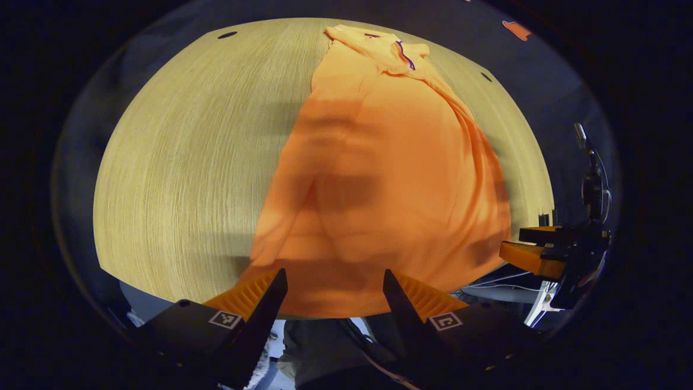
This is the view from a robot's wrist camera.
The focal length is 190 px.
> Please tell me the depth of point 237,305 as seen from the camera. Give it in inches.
Estimated at 3.1 inches.
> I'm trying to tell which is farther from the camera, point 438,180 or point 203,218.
Probably point 438,180.
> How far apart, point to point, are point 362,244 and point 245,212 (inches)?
They're about 4.9 inches apart.
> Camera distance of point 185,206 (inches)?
Point 185,206 sits about 6.0 inches away.
